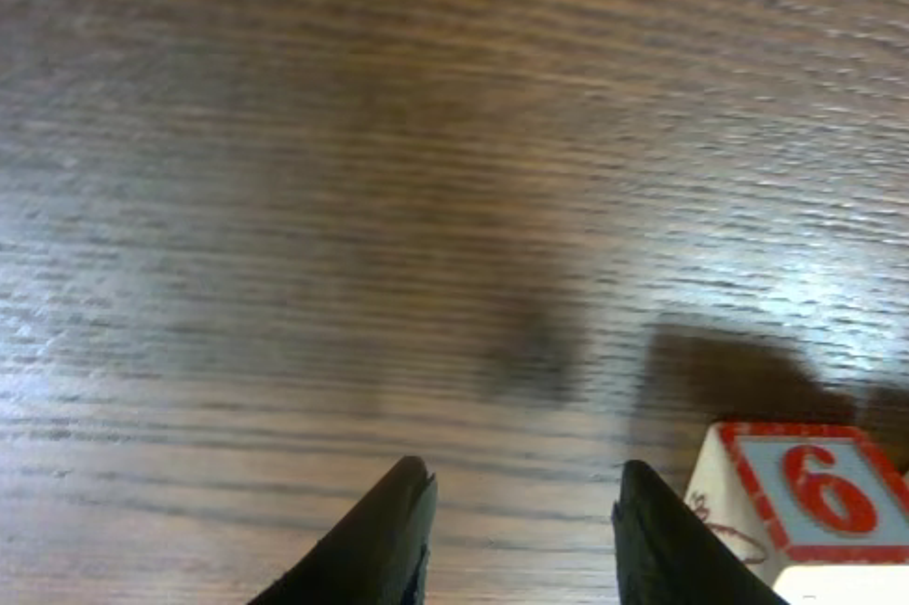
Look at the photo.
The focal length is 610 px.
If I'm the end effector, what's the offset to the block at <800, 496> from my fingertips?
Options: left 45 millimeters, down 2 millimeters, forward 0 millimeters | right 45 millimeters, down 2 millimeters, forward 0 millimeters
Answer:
right 45 millimeters, down 2 millimeters, forward 0 millimeters
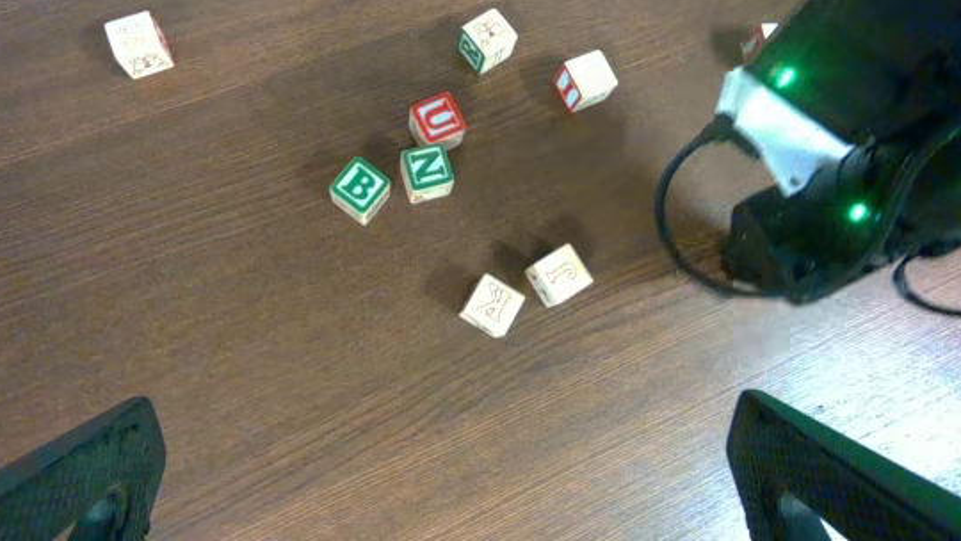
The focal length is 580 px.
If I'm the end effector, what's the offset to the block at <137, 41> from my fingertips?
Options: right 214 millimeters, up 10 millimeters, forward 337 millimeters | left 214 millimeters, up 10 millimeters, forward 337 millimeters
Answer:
left 214 millimeters, up 10 millimeters, forward 337 millimeters
